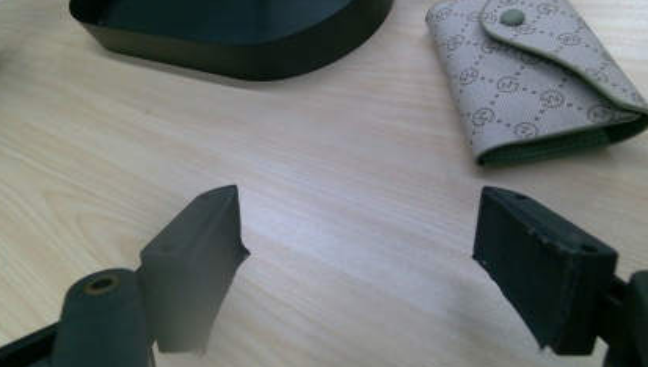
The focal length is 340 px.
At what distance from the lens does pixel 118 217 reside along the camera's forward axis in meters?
0.195

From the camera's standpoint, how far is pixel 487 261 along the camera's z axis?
0.313 ft

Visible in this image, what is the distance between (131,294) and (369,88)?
0.166 m

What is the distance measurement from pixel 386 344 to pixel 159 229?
0.427 feet

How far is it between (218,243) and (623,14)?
0.228 meters

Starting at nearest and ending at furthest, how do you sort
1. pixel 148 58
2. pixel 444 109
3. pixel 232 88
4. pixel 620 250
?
pixel 620 250 < pixel 444 109 < pixel 232 88 < pixel 148 58

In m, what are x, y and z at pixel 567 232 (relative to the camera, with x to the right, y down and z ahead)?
(0.051, 0.010, 0.070)

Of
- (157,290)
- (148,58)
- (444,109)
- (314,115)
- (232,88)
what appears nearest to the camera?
(157,290)

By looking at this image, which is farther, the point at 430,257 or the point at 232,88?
the point at 232,88

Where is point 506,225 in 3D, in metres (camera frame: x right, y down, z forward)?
(0.045, 0.010, 0.084)

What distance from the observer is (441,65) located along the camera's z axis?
0.623 feet

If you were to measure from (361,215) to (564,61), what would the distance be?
10.5cm

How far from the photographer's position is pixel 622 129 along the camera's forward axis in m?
0.136

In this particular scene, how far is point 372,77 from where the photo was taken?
19.8 cm

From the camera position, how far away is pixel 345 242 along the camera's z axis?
0.152 m

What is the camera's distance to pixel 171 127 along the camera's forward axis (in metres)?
0.222

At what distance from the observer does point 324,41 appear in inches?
7.86

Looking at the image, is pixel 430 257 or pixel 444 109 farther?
pixel 444 109

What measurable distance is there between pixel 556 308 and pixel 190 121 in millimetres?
213

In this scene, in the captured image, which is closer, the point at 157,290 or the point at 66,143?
the point at 157,290

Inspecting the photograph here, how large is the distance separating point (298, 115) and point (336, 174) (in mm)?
49

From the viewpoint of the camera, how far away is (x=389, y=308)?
134 millimetres

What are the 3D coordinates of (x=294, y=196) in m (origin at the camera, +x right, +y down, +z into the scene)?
(-0.015, 0.007, 0.171)
